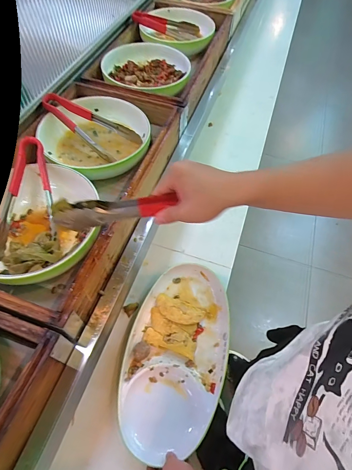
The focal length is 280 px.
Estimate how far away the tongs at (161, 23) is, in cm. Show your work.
Endpoints: (131, 19), (200, 35)
Physical size ≈ 22.5 cm
Apparent size = √((200 - 131)² + (35 - 19)²) = 71 px
Depth = focal length × physical size / apparent size = 280 × 22.5 / 71 = 88.7 cm
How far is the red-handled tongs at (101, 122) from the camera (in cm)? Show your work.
Endpoints: (42, 98), (115, 160)
Physical size ≈ 21.7 cm
Apparent size = √((115 - 42)² + (160 - 98)²) = 96 px
Depth = focal length × physical size / apparent size = 280 × 21.7 / 96 = 63.3 cm
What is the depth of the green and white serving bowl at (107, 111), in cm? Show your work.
Endpoints: (36, 137), (151, 137)
Physical size ≈ 26.1 cm
Apparent size = 151 - 36 = 115 px
Depth = focal length × physical size / apparent size = 280 × 26.1 / 115 = 63.5 cm
